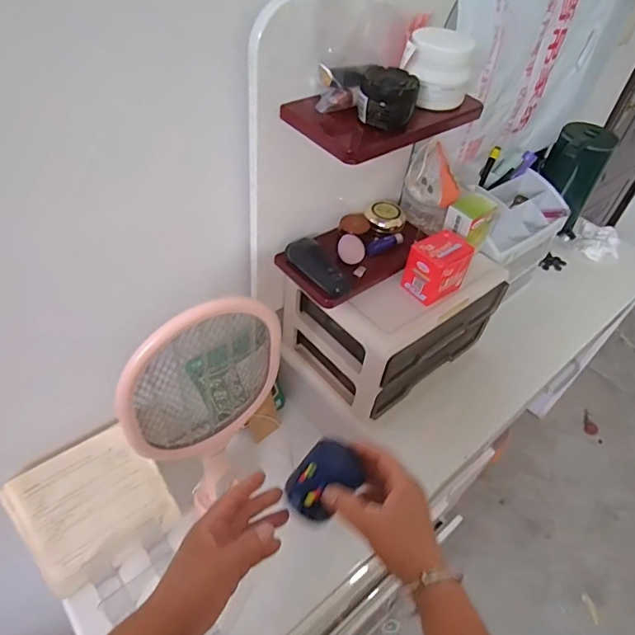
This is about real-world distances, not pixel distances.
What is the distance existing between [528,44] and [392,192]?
1.118 feet

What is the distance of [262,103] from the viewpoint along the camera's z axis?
551mm

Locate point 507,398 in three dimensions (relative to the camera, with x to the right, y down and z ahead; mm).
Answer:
(346, 148, 856)

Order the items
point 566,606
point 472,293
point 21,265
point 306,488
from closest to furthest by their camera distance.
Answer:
point 306,488 → point 21,265 → point 472,293 → point 566,606

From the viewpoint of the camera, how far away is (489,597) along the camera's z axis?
134.0 cm

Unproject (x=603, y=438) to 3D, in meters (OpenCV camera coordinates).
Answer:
(1.024, 0.433, 1.685)

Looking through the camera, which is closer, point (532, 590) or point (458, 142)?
point (458, 142)

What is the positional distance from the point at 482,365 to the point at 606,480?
1060mm

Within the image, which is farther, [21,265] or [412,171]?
[412,171]

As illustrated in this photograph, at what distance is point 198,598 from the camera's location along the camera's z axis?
370mm

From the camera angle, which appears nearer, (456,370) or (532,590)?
(456,370)

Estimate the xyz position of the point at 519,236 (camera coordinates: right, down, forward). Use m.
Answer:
(0.385, -0.155, 0.897)

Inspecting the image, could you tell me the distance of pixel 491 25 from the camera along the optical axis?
0.71 meters

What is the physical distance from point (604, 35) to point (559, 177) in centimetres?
30.6

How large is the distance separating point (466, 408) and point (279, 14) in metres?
0.67

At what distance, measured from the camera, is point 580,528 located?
1.55m

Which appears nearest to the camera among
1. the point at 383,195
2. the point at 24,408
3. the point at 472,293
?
the point at 24,408

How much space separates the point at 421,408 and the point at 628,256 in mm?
751

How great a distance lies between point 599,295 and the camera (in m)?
1.11

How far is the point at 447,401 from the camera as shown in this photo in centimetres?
85.9

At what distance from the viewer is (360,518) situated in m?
0.41

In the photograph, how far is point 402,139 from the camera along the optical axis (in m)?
0.57

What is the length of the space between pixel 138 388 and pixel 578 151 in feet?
3.60
